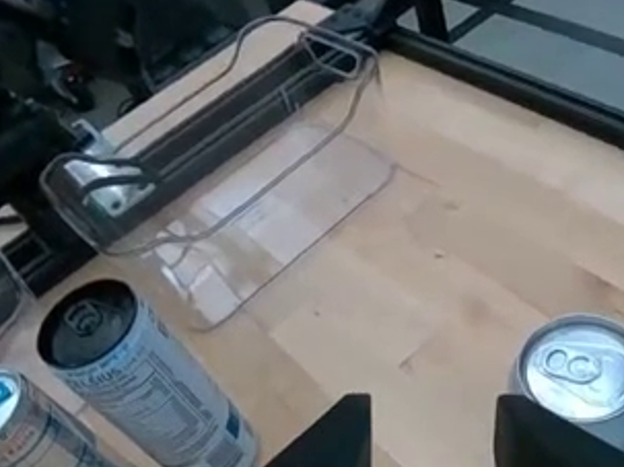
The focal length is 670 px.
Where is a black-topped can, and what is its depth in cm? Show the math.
Location: (112, 350)
Opposite edges: (118, 425), (189, 354)
Apparent size = sqrt((189 - 118)^2 + (425 - 354)^2) = 100 px
Actual size: about 5.2 cm
Depth = focal length * actual size / apparent size = 670 * 5.2 / 100 = 34.8 cm
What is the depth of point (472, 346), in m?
0.450
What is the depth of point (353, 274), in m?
0.521
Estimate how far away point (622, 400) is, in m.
0.273
